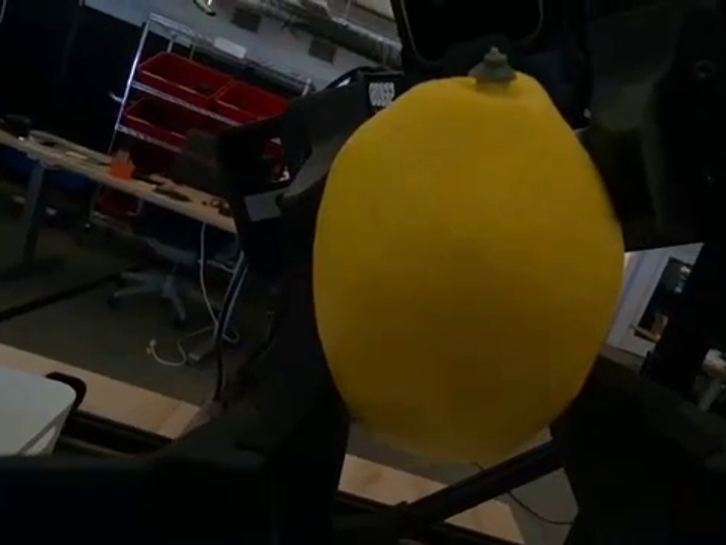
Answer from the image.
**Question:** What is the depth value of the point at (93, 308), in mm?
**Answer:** about 2863 mm

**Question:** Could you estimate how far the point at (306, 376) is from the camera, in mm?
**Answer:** about 83 mm

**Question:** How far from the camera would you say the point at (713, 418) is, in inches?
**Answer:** about 2.5 in

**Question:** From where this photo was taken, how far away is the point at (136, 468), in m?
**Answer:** about 0.036 m

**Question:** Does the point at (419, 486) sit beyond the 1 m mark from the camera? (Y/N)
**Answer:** N

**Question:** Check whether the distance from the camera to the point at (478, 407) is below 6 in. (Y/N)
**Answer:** Y

